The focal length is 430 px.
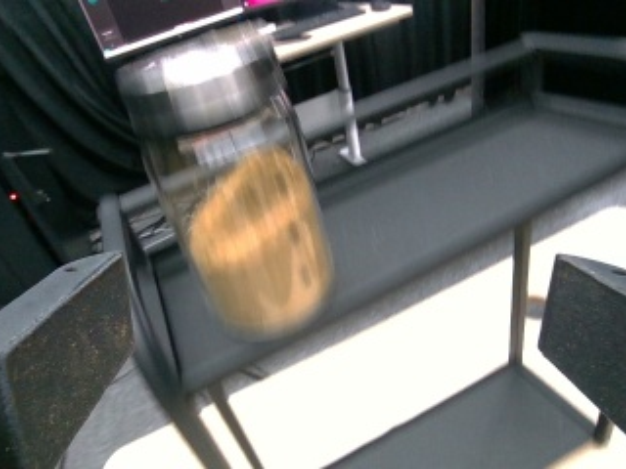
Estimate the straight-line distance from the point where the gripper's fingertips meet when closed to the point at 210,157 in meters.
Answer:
0.096

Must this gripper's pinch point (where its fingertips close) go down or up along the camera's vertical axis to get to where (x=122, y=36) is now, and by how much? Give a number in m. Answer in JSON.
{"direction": "up", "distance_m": 0.794}

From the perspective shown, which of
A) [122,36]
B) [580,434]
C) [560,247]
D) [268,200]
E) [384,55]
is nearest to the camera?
[268,200]

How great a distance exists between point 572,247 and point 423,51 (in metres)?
2.157

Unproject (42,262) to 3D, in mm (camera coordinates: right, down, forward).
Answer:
(-961, 101, 1459)

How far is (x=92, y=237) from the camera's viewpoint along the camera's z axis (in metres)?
2.167

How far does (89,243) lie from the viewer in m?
2.068

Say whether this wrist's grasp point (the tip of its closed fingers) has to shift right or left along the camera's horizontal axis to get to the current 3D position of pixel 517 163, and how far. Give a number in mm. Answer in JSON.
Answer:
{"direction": "right", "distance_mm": 130}

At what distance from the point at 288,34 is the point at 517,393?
1.646 meters

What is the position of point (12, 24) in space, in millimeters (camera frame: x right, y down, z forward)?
(-1175, -824, 1602)

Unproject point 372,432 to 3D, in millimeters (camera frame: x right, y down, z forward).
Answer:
(63, 210, 450)

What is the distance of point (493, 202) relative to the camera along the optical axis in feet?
0.844

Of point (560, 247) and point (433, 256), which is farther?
point (560, 247)

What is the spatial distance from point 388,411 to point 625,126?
344mm

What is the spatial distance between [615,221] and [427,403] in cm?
42.4

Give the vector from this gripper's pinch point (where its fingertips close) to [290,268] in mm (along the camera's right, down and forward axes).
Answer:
(-16, 9, 98)

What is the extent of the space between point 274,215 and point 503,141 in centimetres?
20.2

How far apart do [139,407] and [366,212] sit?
1.313 metres

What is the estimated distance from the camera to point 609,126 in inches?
11.81

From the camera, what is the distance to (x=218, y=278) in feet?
0.696

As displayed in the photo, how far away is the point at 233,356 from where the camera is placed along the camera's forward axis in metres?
0.220

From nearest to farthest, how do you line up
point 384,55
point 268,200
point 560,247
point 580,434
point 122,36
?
point 268,200, point 580,434, point 560,247, point 122,36, point 384,55

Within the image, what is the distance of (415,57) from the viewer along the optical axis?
8.097 ft

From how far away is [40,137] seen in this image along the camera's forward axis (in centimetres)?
183.1

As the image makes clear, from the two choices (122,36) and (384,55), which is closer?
(122,36)

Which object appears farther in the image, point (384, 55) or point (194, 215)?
point (384, 55)

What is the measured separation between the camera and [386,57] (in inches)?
94.59
